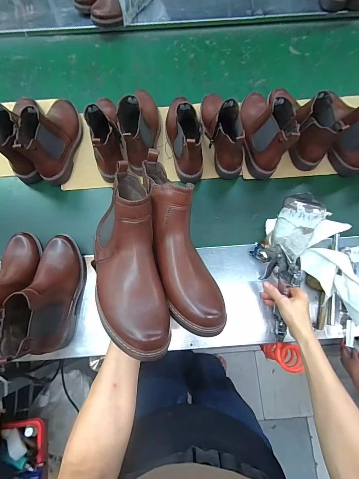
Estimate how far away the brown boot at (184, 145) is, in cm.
65.9
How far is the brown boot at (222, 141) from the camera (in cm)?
66.2
